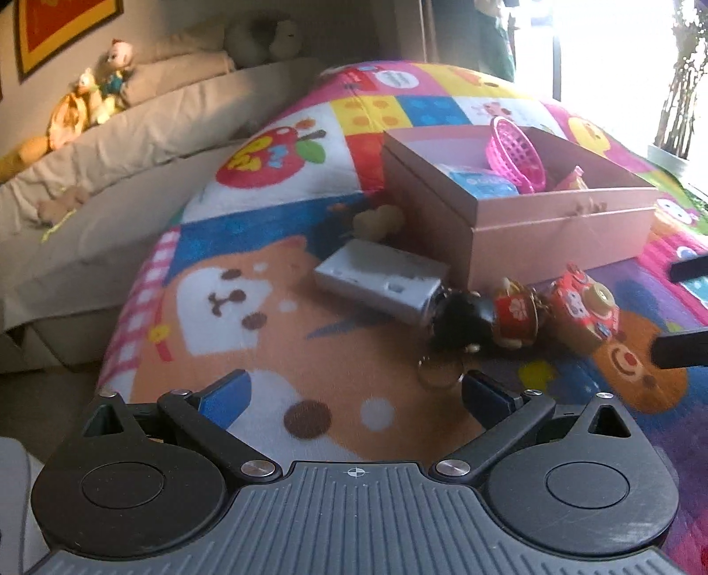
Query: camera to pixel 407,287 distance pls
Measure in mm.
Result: Approximately 193 mm.
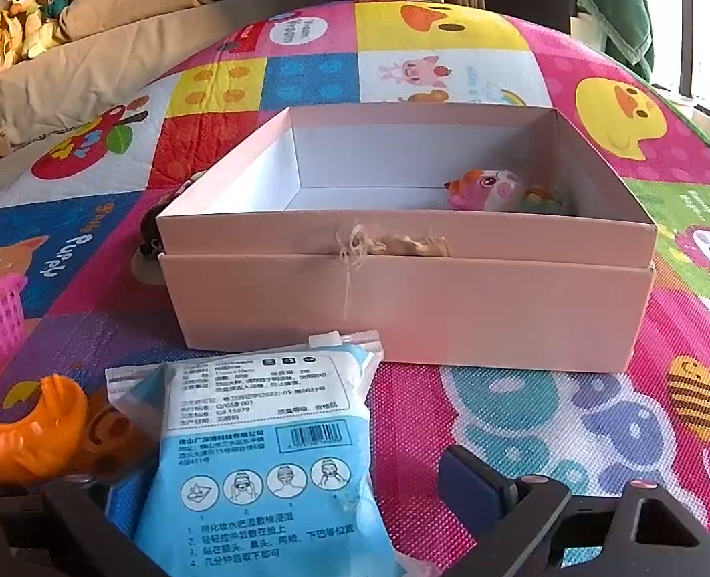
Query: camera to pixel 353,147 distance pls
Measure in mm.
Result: Approximately 355 mm.
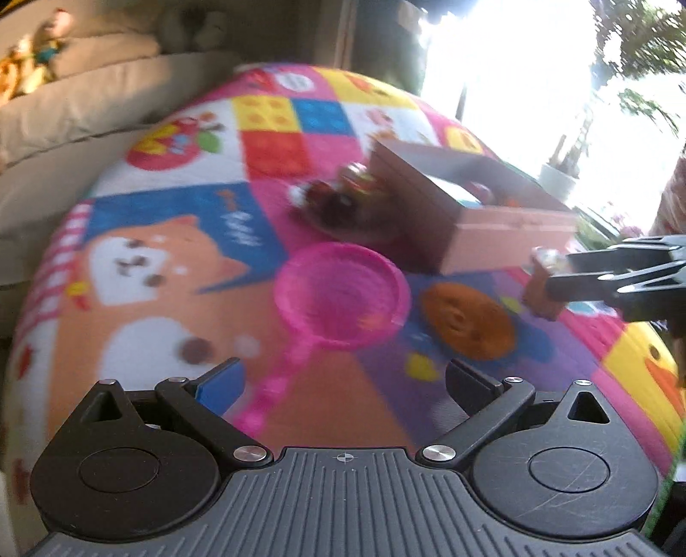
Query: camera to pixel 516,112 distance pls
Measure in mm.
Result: Approximately 2046 mm.
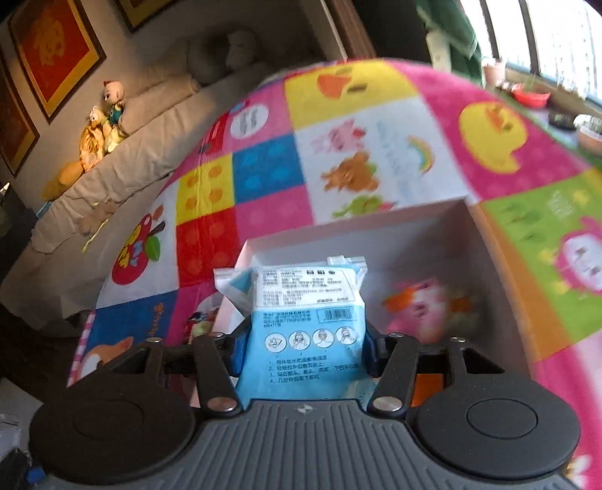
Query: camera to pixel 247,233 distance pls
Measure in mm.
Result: Approximately 350 mm.
